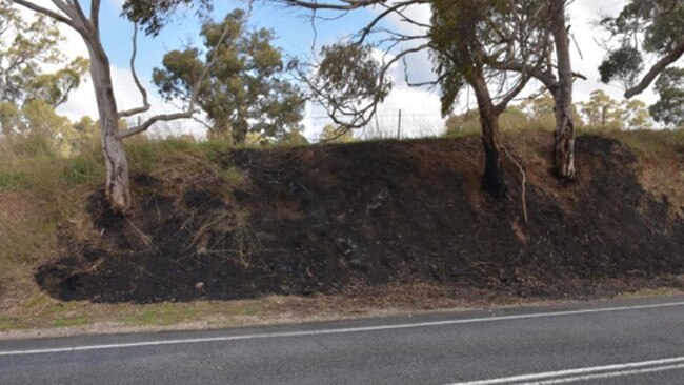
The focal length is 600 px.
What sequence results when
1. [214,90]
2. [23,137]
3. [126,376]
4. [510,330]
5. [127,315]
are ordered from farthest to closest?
[214,90], [23,137], [127,315], [510,330], [126,376]

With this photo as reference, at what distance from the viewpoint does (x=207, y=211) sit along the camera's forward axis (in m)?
13.1

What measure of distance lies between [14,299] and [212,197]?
4.58 metres

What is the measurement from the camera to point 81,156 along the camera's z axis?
559 inches

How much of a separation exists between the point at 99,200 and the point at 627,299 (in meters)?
10.7

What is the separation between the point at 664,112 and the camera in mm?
36375

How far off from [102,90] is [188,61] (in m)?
16.0

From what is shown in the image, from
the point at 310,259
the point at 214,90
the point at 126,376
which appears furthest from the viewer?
the point at 214,90

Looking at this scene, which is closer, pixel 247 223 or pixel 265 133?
pixel 247 223

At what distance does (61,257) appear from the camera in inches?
452

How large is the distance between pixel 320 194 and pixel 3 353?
8295mm

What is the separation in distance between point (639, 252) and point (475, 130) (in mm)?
5502

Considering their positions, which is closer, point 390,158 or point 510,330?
point 510,330

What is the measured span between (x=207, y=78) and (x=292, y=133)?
1355 cm

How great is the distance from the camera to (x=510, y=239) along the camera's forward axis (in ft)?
45.8

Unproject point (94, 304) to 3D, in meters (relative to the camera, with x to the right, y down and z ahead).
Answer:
(-4.13, 1.87, 10.02)

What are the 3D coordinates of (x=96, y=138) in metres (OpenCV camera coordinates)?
(-5.92, -1.31, 14.50)

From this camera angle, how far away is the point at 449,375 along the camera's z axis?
18.9 feet

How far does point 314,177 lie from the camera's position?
14867 mm

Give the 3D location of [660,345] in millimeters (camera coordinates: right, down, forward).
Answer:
(3649, 1755, 6898)

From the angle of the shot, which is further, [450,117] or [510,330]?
[450,117]

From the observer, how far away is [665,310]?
9211mm

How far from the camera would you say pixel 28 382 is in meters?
5.71
